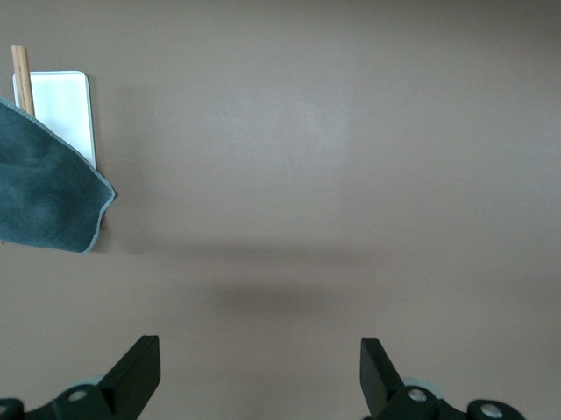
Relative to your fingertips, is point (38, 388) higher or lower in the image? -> Lower.
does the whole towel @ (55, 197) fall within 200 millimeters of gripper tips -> No.
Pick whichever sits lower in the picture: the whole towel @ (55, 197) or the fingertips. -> The fingertips.
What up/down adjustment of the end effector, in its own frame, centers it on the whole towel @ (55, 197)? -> 60 millimeters up.
